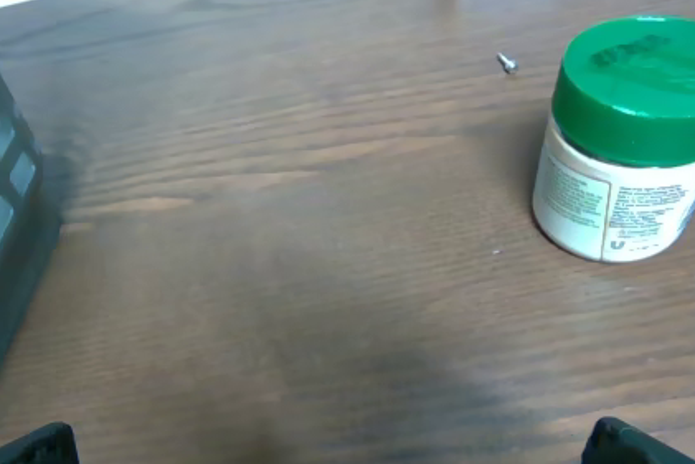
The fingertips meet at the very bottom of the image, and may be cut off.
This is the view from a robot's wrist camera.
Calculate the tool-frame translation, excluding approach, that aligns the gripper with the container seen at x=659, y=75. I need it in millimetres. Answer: 122 mm to the right, 47 mm up.
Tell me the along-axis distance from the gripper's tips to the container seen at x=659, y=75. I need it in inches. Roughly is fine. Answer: 5 in forward.
